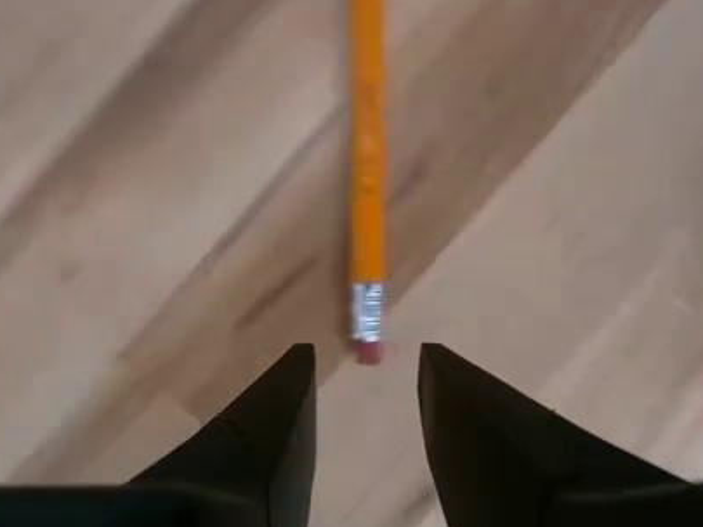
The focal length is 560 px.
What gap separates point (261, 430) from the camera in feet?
0.229

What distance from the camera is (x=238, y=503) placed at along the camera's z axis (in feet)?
0.151

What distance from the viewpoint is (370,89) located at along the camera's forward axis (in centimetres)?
14.0

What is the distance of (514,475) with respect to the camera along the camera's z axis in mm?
66

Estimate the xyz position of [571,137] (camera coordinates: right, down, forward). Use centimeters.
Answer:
(5.5, -3.2, 14.6)

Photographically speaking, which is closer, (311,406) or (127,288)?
(311,406)

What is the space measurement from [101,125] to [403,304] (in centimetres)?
8.6

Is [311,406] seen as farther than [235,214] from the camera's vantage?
No

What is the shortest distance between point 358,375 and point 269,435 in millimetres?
75

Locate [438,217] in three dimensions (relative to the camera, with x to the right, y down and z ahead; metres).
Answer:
(0.021, -0.011, 0.143)

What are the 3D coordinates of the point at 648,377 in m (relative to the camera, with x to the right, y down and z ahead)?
(0.077, 0.030, 0.151)

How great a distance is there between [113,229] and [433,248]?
0.259 feet

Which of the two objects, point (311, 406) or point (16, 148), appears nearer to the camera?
point (311, 406)

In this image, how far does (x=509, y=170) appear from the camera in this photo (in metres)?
0.145

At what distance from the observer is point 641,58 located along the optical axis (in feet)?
0.485

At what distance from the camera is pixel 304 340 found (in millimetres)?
141

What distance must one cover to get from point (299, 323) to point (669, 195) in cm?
10.1

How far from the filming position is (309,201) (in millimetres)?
140

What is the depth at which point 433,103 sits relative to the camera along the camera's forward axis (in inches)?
5.60

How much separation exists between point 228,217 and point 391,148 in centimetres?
4.4

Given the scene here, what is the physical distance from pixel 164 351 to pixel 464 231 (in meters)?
0.081
